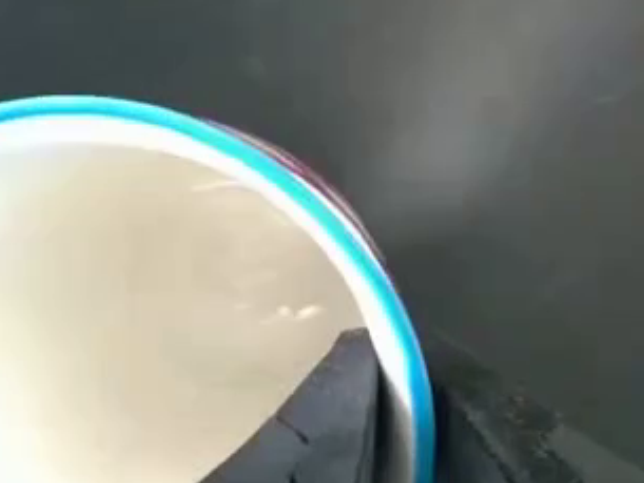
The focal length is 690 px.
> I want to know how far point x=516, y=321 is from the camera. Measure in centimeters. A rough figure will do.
20
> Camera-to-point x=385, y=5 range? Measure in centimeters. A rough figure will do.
19
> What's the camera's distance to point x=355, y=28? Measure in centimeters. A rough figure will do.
19
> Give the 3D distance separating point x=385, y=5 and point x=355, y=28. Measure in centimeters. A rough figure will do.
1
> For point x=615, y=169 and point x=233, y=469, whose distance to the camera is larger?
point x=615, y=169
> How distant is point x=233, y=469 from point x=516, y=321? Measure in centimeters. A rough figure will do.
16
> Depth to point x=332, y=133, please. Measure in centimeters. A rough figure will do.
19
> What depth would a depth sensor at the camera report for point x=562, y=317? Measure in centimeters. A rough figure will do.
21
